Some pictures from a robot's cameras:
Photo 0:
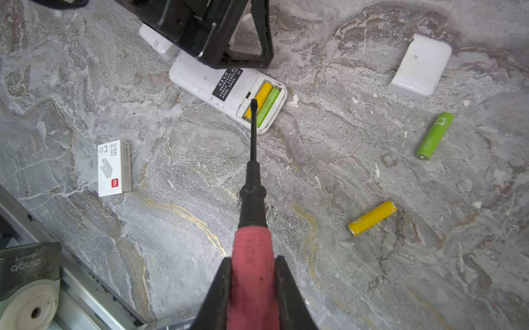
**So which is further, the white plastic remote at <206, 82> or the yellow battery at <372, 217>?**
The white plastic remote

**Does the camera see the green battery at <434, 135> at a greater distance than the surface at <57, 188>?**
No

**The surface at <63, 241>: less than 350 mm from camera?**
Yes

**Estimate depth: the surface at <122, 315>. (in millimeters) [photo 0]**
201 mm

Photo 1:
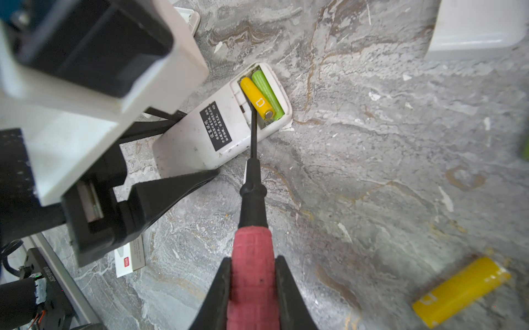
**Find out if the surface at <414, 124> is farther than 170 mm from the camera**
No

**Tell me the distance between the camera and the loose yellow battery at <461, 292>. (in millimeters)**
88 mm

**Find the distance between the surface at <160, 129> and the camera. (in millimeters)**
171 mm

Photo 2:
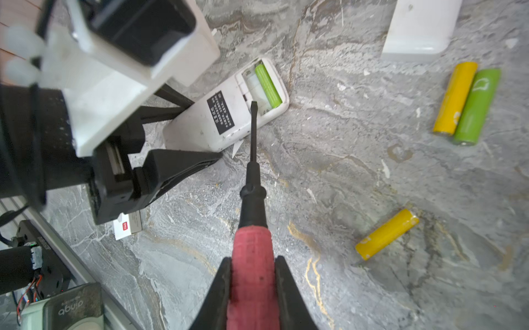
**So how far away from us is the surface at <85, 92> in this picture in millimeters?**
93 mm

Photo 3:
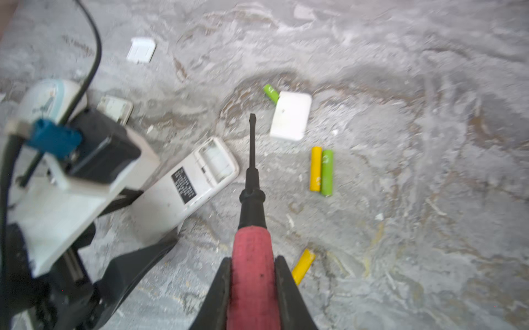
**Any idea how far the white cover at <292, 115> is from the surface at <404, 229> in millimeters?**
142 mm

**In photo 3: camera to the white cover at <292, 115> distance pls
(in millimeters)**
202 mm

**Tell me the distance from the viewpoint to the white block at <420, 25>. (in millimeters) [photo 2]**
124 mm

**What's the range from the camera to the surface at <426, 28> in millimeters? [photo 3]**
200 mm

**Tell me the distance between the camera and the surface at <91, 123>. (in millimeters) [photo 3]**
103 mm

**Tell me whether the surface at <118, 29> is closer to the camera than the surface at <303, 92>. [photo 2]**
Yes

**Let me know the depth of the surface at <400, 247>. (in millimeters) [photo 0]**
162 mm

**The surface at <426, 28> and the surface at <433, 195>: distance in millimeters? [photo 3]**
170 mm

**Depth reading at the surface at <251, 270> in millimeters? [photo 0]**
76 mm

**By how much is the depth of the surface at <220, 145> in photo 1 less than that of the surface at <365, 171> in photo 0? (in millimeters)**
24 mm

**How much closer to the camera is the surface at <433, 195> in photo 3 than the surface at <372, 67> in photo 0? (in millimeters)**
26 mm

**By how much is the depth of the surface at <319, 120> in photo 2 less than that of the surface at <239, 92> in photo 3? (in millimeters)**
83 mm

